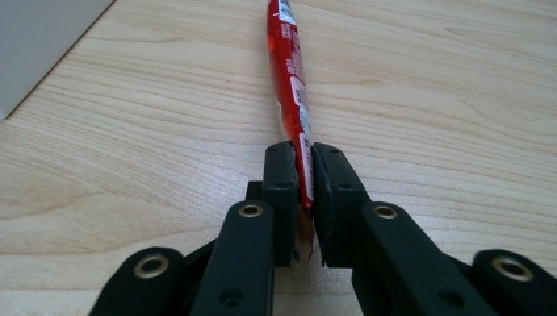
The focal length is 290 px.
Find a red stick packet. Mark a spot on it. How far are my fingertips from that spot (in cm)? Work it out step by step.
Where the fingertips would meet: pixel (300, 174), depth: about 11.2 cm
Red stick packet: pixel (288, 73), depth: about 11.8 cm
Ahead = object depth - fingertip depth = 11.8 - 11.2 = 0.6 cm
Right of the fingertips: about -0.5 cm
Down from the fingertips: about -4.1 cm
Straight-line distance = sqrt(ahead^2 + right^2 + down^2) = sqrt(0.6^2 + (-0.5)^2 + (-4.1)^2) = 4.2 cm
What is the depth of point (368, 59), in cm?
16.5
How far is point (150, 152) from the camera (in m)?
0.125
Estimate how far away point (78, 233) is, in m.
0.105
